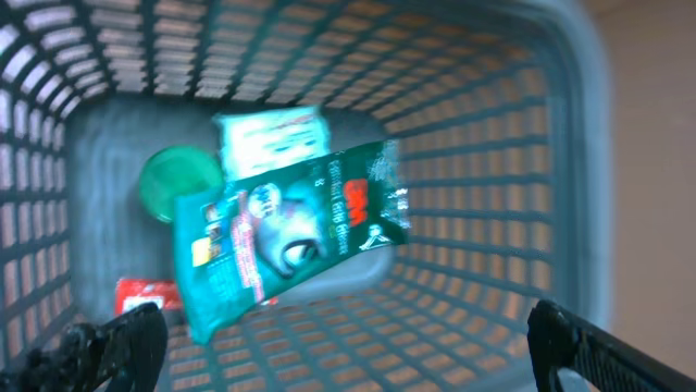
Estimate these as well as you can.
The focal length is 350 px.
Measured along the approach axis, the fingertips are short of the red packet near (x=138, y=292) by 19.4 centimeters.
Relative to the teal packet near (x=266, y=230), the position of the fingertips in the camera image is lower.
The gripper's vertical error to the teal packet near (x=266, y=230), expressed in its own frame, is 10.5 centimeters down.
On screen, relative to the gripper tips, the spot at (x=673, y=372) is lower.
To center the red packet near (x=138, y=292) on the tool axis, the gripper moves 20.4 centimeters to the left and 16.2 centimeters down.
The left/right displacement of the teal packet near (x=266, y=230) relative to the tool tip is 7.8 centimeters to the left.
